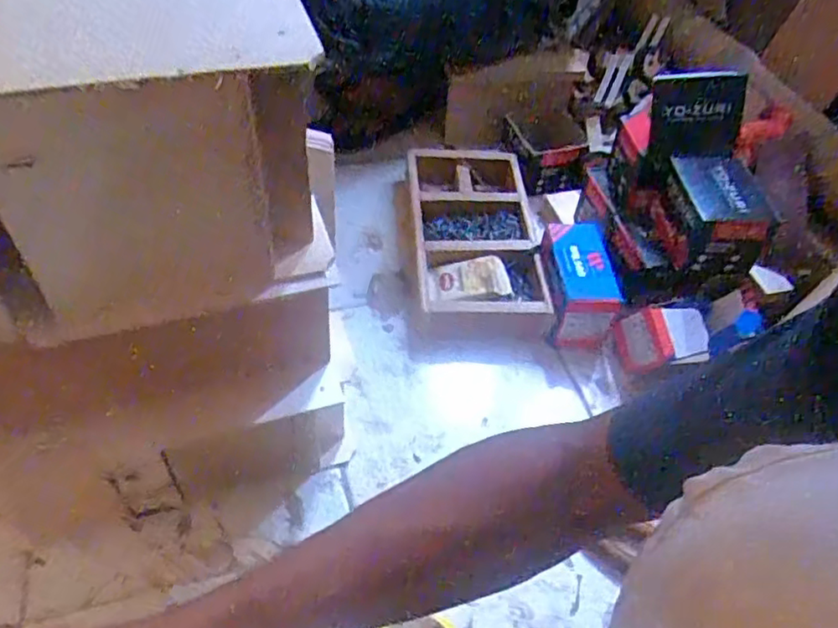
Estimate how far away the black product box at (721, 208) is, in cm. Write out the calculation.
Opposite edges: (721, 156), (722, 272)
Actual span ~ 14.0 cm
Span in pixels = sqrt((722 - 721)**2 + (272 - 156)**2) = 116 px
Focal length ~ 640 px
Distance = focal length * actual span / span in pixels = 640 * 14.0 / 116 = 77.2 cm
